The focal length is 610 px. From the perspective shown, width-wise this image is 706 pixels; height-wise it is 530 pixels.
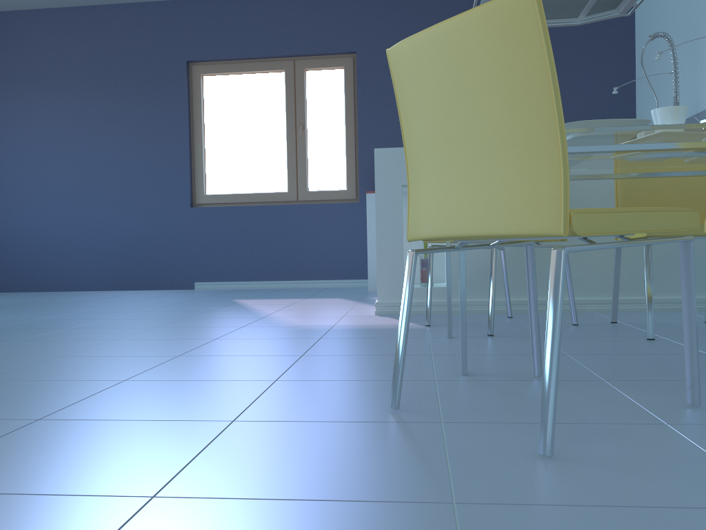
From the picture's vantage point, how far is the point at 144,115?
5.32 metres

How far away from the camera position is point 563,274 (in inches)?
36.4

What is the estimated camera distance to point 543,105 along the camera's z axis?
0.93 metres

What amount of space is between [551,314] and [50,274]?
542 cm

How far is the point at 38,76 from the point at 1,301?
222cm

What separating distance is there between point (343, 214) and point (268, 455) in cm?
428

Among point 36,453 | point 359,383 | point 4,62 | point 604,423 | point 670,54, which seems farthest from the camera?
point 4,62

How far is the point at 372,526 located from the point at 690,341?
0.79 m

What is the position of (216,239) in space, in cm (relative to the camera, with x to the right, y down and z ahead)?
(-118, -22, 529)

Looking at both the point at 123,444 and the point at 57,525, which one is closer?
the point at 57,525

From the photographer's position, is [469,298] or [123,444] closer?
[123,444]

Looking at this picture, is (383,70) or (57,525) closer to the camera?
(57,525)

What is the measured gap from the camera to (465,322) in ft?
4.94

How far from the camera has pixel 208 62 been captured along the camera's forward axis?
5.32 meters

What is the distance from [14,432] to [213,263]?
4.25 metres

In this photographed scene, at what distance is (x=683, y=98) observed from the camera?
4044 mm

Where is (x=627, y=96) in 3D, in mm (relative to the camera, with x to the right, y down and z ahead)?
(2202, -1349, 4914)

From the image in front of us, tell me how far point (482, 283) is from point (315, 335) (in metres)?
1.00

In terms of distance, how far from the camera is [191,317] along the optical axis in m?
3.04

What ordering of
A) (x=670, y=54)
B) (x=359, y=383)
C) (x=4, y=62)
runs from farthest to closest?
(x=4, y=62) > (x=670, y=54) > (x=359, y=383)

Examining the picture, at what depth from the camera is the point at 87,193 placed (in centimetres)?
540

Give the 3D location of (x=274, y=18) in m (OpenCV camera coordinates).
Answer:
(-0.67, -2.09, 5.18)

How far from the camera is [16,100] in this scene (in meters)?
5.44
